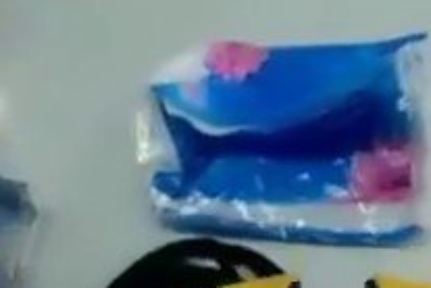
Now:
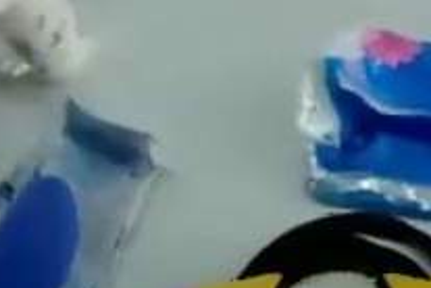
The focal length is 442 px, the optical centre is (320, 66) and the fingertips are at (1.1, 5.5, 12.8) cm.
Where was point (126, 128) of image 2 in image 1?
[9, 179]
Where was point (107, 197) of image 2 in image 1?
[3, 245]
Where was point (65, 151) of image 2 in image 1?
out of view
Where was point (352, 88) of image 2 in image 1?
[180, 113]
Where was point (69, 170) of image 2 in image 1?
out of view
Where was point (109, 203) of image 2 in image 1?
[4, 251]
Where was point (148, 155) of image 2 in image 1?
[30, 202]
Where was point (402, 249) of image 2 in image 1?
[231, 272]
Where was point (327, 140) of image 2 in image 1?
[167, 168]
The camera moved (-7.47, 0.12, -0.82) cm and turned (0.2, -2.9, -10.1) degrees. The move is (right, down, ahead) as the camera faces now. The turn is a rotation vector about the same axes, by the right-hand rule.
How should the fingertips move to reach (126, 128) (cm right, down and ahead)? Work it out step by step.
Match in image 1: (9, 179)
Lens distortion: too large to triangulate
Depth by eye: about 21.7 cm
Right of the camera: about -10.3 cm
Down from the camera: about 3.2 cm
Offset = (right, down, depth) - fingertips = (-10.3, 3.2, 21.7) - (1.1, 5.5, 12.8) = (-11.4, -2.3, 8.9) cm
Between the fingers? no
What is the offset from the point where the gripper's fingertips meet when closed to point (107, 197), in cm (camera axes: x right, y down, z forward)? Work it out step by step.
Match in image 1: (3, 245)
Lens distortion: too large to triangulate
Depth by eye: about 21.6 cm
Right of the camera: about -11.8 cm
Down from the camera: about 7.2 cm
Offset = (right, down, depth) - fingertips = (-11.8, 7.2, 21.6) - (1.1, 5.5, 12.8) = (-12.9, 1.7, 8.8) cm
Between the fingers? no
